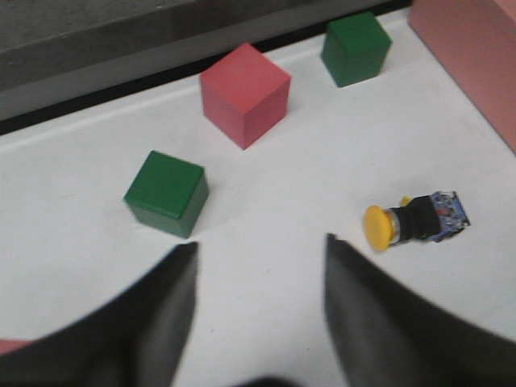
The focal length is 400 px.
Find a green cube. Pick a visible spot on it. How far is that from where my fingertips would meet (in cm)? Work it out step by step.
Where the fingertips would meet: at (257, 290), depth ≈ 11.6 cm
Green cube: at (165, 197), depth ≈ 30.6 cm
Ahead = object depth - fingertip depth = 30.6 - 11.6 = 19.0 cm
Right of the fingertips ≈ -7.1 cm
Down from the fingertips ≈ -1.8 cm
Total distance = √(ahead² + right² + down²) = √(19.0² + (-7.1)² + (-1.8)²) = 20.4 cm
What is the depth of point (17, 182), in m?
0.361
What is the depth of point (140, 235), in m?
0.342
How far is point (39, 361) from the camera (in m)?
0.058
